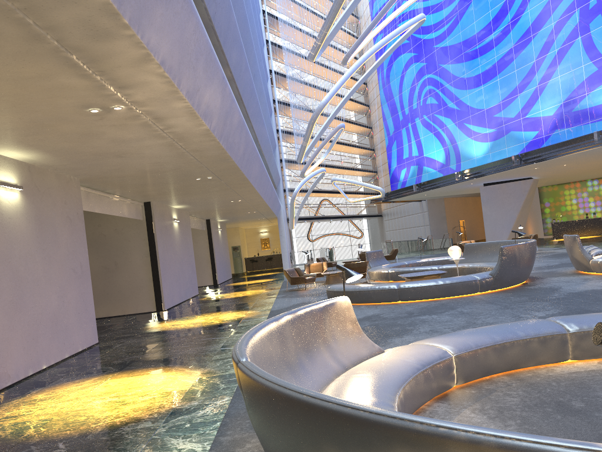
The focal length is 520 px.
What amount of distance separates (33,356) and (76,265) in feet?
7.83

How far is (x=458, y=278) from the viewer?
1135 centimetres

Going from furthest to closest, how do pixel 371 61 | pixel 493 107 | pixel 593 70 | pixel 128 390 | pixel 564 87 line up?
pixel 371 61
pixel 493 107
pixel 564 87
pixel 593 70
pixel 128 390

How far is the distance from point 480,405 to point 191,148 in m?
6.64

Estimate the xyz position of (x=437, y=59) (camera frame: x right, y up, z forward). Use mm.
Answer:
(8938, 12024, 34070)

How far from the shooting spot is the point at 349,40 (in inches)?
2373

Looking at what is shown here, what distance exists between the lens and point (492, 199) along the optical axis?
110 feet

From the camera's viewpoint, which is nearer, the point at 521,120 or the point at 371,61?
the point at 521,120

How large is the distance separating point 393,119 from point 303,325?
1506 inches

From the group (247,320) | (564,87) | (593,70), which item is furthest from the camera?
(564,87)

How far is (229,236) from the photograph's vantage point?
1559 inches

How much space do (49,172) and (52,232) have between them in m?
1.11

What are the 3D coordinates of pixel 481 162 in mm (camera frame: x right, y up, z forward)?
(10753, 4818, 30992)

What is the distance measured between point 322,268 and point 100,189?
10.2 metres

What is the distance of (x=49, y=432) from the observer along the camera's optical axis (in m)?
5.12

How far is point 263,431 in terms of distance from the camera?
7.60 feet

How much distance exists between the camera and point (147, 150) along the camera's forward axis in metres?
9.00

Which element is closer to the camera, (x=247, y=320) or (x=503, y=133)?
(x=247, y=320)

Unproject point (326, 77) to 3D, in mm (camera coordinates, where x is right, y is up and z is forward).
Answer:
(2774, 17970, 56522)

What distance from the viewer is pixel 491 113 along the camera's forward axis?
29720 mm

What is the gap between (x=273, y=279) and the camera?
25.7 m

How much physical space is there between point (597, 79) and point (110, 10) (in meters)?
24.5

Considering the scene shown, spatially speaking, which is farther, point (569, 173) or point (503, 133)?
point (569, 173)
